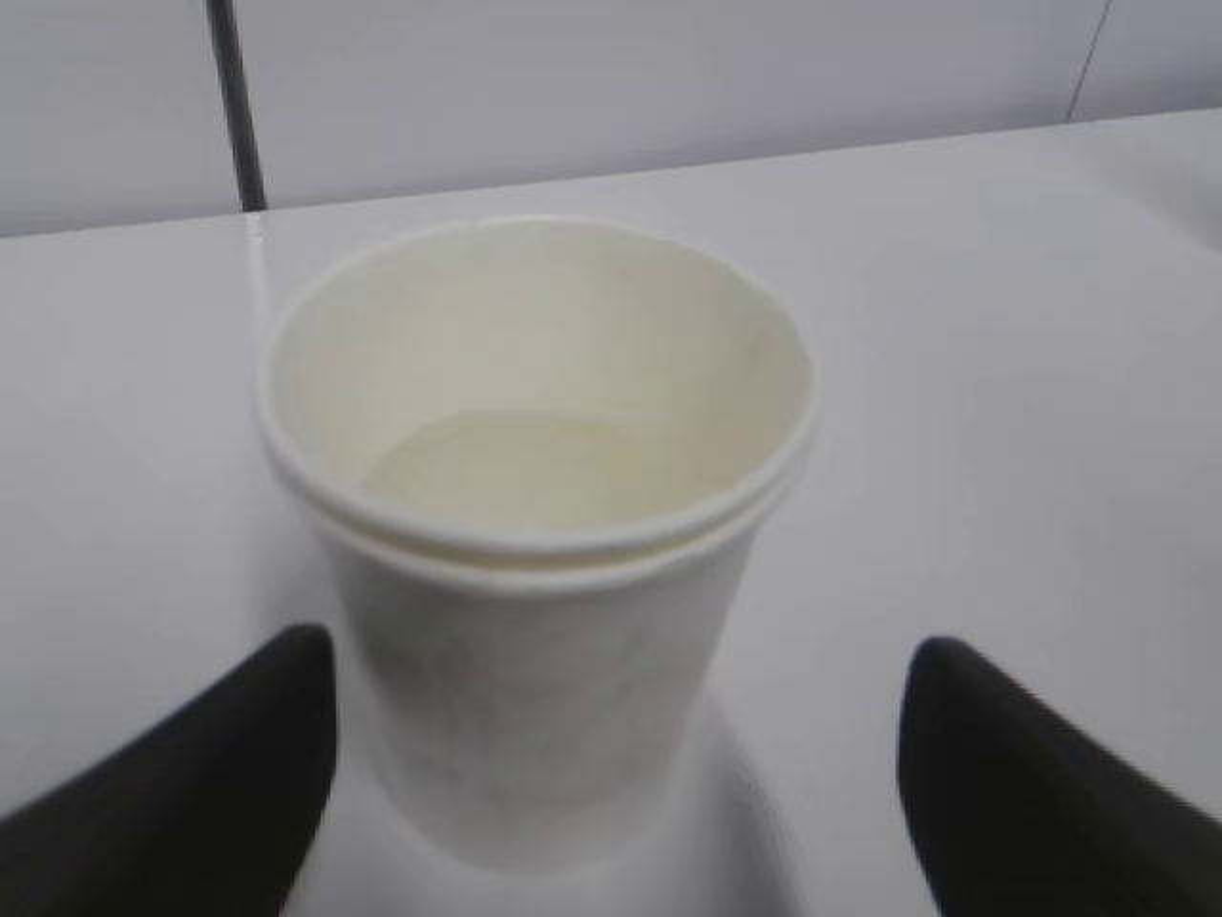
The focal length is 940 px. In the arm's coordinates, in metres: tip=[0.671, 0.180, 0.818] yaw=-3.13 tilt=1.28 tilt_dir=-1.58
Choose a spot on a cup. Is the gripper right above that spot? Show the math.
Cup: at (539, 554)
Going straight down, the gripper lands at: (619, 765)
Offset right in the picture ~ -0.010 m
Offset up in the picture ~ -0.013 m (measured parallel to the ground, though from here the point appears above the landing spot)
Picture right, in the arm's axes = (cos(yaw), sin(yaw)) = (cos(-3.13), sin(-3.13)) = (-1.000, -0.012)
Picture up, in the arm's axes = (-sin(yaw), cos(yaw)) = (0.012, -1.000)
Move = offset right * picture right + offset up * picture up = -0.010 * (-1.000, -0.012) + (-0.013) * (0.012, -1.000) = (0.010, 0.013) m
Target = tip + move = (0.671, 0.180) + (0.010, 0.013) = (0.681, 0.193) m
Distance to move = sqrt(0.010**2 + 0.013**2) = 0.016 m
Lined up (within 0.02 m)? 0.016 < 0.02, so yes
